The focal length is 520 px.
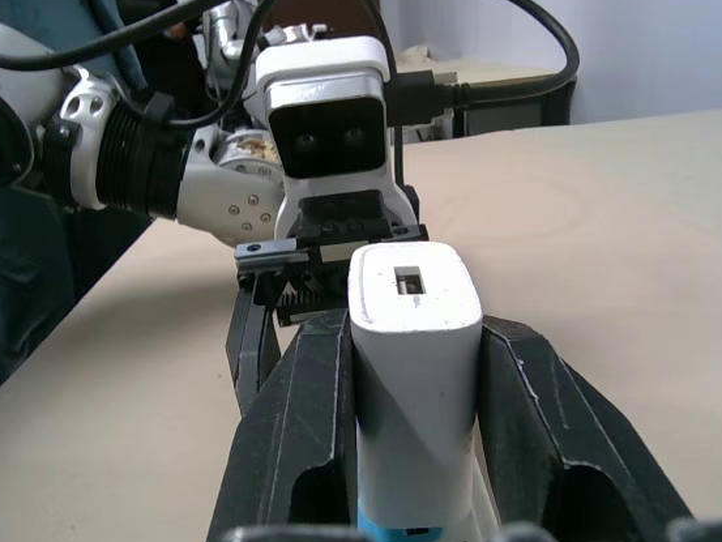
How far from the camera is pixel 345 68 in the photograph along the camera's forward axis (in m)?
0.175

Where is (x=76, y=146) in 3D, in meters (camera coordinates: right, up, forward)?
(-0.141, 0.061, 0.255)

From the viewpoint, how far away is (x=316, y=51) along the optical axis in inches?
6.99

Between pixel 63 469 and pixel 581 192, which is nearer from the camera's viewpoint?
pixel 63 469

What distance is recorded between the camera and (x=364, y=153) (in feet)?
0.630

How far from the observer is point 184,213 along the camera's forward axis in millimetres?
279

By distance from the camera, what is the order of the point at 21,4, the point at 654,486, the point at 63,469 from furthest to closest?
the point at 21,4, the point at 63,469, the point at 654,486

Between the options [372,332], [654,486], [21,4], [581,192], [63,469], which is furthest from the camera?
[21,4]

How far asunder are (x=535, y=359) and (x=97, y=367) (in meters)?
0.270

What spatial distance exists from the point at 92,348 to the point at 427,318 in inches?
10.83

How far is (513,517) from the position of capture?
7.0 centimetres

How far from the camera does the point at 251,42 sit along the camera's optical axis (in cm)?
20.4

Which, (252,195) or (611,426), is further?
(252,195)

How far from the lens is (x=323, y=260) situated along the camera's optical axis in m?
0.194

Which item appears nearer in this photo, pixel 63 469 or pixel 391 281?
pixel 391 281

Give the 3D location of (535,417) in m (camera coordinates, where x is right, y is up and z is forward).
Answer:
(0.022, -0.019, 0.064)

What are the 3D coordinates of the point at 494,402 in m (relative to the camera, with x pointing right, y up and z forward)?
(0.021, -0.021, 0.080)

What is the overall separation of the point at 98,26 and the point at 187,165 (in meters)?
0.883

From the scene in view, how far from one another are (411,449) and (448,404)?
1.2cm

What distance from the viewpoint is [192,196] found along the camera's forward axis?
0.895ft

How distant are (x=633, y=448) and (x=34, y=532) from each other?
0.206m

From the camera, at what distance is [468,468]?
0.096 meters

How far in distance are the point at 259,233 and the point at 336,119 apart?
4.69 inches
